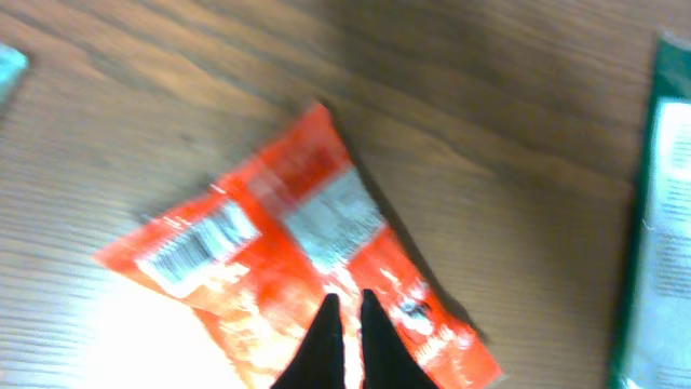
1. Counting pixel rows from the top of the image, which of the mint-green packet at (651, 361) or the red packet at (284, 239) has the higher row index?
the mint-green packet
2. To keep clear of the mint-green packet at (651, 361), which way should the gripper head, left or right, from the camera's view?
left
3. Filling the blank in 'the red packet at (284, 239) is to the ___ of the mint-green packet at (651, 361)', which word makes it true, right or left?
left
